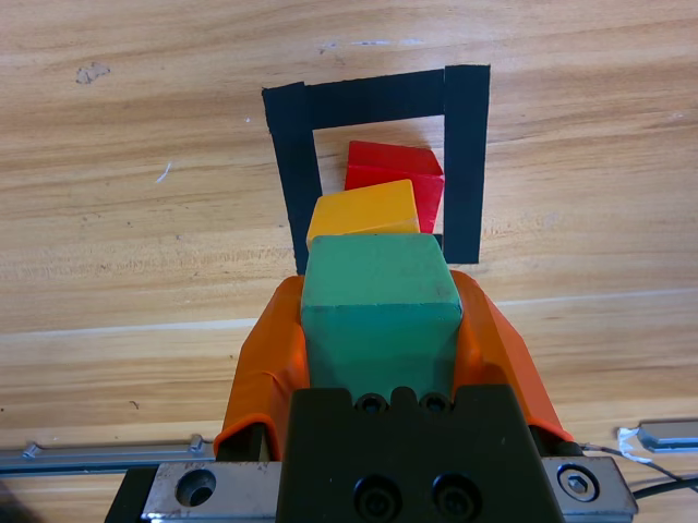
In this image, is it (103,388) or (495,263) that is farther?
(103,388)

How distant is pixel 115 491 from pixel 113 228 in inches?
10.44

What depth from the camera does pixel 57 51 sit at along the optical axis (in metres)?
0.190

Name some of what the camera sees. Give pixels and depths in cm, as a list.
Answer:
- red cube (398, 175): 17.3 cm
- green cube (376, 311): 10.7 cm
- yellow cube (365, 210): 15.5 cm

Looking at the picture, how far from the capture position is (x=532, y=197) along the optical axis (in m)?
0.218

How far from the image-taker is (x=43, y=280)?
0.837ft

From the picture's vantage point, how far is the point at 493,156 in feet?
0.682

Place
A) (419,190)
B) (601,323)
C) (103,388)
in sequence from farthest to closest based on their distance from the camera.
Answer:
(103,388), (601,323), (419,190)

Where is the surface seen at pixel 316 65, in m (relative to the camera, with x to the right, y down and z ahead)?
(-0.014, -0.089, 0.190)

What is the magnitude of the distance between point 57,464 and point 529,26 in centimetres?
41.9

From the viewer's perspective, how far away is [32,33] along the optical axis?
0.613 feet

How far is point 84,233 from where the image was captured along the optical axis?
23.8cm

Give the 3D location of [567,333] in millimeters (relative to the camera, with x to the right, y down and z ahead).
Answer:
(136, 43, 263)

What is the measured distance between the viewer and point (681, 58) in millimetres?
183

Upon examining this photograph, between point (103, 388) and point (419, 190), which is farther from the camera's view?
point (103, 388)

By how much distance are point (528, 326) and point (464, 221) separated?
8.5cm

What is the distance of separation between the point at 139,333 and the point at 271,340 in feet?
0.673

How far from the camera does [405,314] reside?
0.353ft
